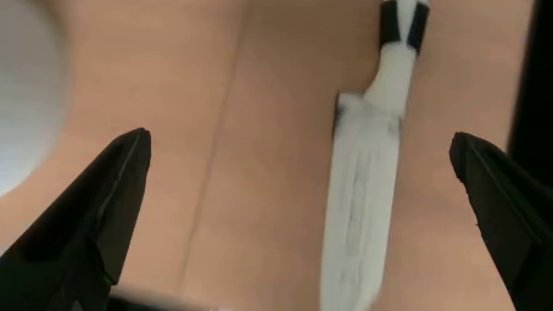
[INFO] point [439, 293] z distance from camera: 11.3 in
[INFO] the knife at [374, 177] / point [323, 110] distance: 2.5 in
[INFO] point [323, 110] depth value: 11.9 in
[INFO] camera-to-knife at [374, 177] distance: 11.1 in
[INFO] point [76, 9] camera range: 12.6 in
